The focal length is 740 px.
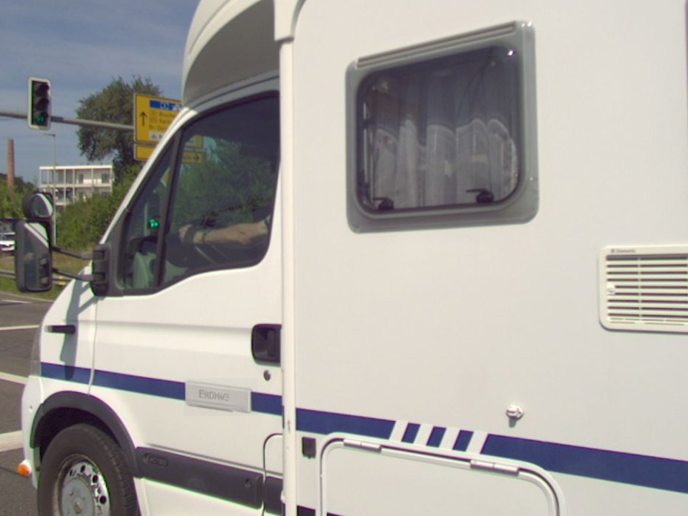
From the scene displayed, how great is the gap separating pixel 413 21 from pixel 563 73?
42 centimetres

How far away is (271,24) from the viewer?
2146 millimetres

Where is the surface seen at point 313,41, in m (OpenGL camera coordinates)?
(-0.11, 0.74, -2.57)

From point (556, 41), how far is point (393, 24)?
421 millimetres

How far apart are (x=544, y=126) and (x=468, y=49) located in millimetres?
372

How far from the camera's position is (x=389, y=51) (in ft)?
6.37

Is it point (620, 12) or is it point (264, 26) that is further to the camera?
point (264, 26)

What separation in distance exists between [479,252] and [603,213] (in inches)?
11.7

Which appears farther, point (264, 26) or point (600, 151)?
point (264, 26)

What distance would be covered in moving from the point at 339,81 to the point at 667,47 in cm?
82

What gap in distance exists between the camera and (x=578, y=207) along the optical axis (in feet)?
5.75

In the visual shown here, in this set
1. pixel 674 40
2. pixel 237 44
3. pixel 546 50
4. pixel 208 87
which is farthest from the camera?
pixel 208 87

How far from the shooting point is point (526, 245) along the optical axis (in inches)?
70.7

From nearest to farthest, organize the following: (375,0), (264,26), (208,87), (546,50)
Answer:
1. (546,50)
2. (375,0)
3. (264,26)
4. (208,87)

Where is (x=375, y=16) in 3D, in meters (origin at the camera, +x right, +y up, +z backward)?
(0.08, 0.63, -1.98)

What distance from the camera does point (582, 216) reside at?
1781 millimetres

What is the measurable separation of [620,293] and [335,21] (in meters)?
1.04

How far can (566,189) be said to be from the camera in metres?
1.74

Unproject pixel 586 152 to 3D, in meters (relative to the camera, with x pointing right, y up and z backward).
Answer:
(0.56, 0.24, -1.74)

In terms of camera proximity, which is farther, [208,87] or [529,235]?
[208,87]

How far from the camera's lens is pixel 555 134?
176 cm

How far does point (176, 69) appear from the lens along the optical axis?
9.32 ft

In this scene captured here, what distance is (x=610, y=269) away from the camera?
1708mm
